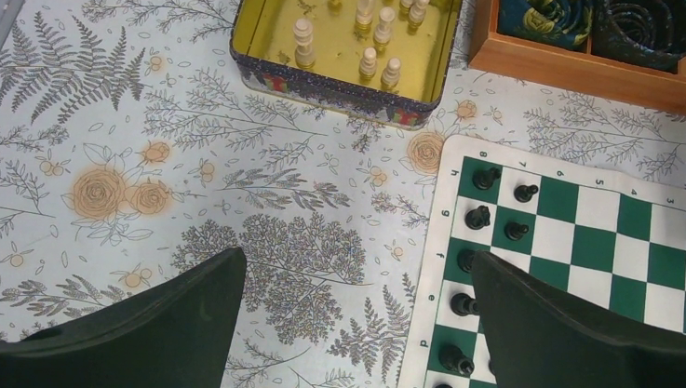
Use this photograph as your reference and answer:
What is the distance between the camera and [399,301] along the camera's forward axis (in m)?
0.325

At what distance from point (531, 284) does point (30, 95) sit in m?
0.413

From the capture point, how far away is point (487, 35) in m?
0.329

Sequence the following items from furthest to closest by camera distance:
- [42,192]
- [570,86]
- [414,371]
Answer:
[570,86] > [42,192] > [414,371]

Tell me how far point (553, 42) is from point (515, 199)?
134 millimetres

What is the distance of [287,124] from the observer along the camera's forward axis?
13.93 inches

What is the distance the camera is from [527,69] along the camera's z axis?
355 mm

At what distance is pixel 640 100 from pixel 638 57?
6.8cm

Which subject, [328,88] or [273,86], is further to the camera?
[273,86]

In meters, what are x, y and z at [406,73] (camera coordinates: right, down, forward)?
(0.058, -0.110, 0.365)

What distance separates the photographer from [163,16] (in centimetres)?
37.1

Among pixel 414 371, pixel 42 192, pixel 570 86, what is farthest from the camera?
pixel 570 86

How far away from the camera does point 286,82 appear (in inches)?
12.93

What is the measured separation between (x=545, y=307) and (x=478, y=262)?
5.2 centimetres

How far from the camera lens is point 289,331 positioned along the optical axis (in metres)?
0.317

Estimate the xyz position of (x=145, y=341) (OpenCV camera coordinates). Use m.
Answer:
(-0.040, 0.030, 0.082)

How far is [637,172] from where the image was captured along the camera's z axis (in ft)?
1.176

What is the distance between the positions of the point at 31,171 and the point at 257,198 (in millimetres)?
183

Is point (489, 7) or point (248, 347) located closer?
point (248, 347)

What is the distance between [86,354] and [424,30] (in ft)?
1.217

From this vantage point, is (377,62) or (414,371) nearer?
(414,371)

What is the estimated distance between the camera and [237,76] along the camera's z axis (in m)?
0.362

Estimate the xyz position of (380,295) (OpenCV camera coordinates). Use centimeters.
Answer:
(3.1, 8.4, 32.6)
